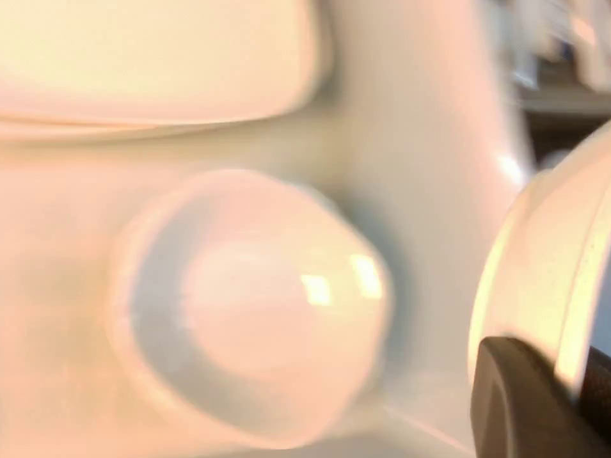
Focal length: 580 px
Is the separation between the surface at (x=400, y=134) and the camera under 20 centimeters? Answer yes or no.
no
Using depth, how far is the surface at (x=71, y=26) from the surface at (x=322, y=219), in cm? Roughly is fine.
17
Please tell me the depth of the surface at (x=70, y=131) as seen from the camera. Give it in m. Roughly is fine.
0.31
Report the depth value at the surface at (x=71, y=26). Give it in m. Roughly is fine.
0.31
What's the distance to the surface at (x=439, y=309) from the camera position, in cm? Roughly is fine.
34
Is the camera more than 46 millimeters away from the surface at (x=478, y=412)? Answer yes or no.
yes
